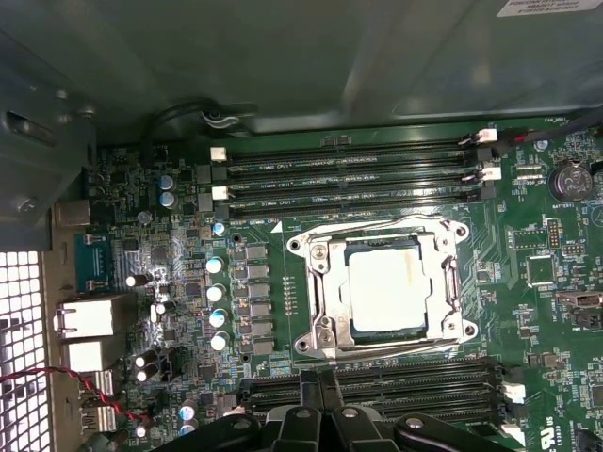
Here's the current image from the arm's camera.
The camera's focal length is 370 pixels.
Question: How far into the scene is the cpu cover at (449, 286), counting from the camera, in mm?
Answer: 204 mm

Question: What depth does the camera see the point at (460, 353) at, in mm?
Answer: 208 mm

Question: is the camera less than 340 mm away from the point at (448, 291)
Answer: Yep

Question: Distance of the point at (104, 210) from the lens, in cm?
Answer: 19.7 cm

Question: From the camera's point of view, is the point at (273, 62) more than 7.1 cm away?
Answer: Yep

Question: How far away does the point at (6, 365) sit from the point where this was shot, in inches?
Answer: 5.7 in

